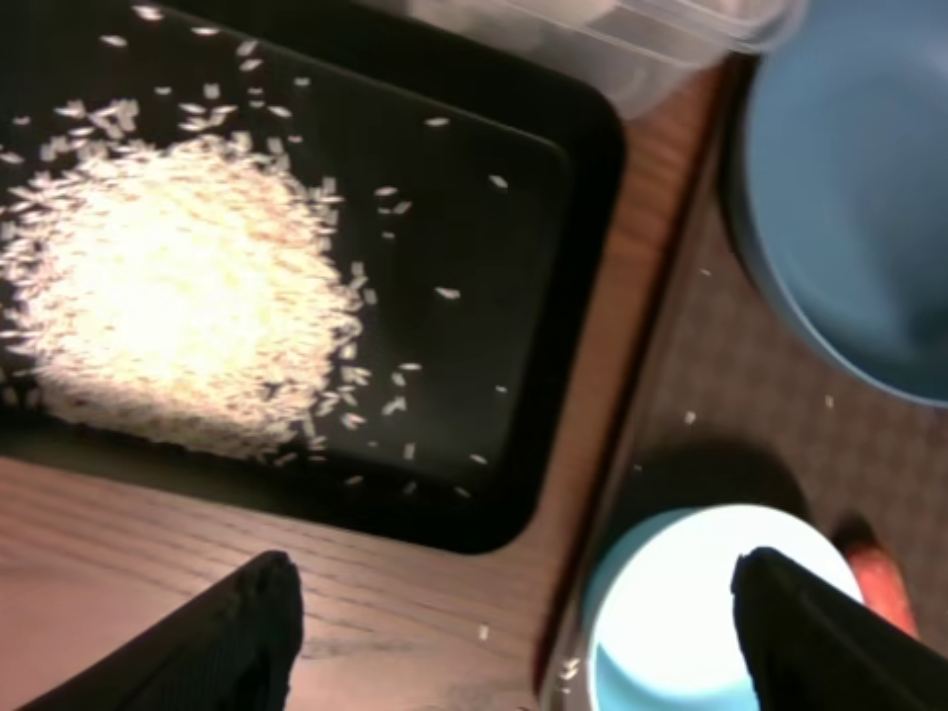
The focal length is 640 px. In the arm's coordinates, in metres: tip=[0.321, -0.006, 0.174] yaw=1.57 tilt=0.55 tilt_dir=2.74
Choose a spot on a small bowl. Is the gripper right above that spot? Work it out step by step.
Small bowl: pixel (662, 660)
Where the gripper would land: (412, 453)
Error right in the picture ≈ 0.114 m
Error up in the picture ≈ -0.097 m
Picture right, in the arm's axes = (cos(yaw), sin(yaw)) = (cos(1.57), sin(1.57)) = (0.001, 1.000)
Picture up, in the arm's axes = (-sin(yaw), cos(yaw)) = (-1.000, 0.001)
Move = error right × picture right + error up × picture up = 0.114 × (0.001, 1.000) + (-0.097) × (-1.000, 0.001) = (0.097, 0.114) m
Goal = tip + move = (0.321, -0.006) + (0.097, 0.114) = (0.418, 0.108) m
Distance to move = √(0.097² + 0.114²) = 0.150 m
Lined up (within 0.02 m)? 0.150 ≥ 0.02, so no
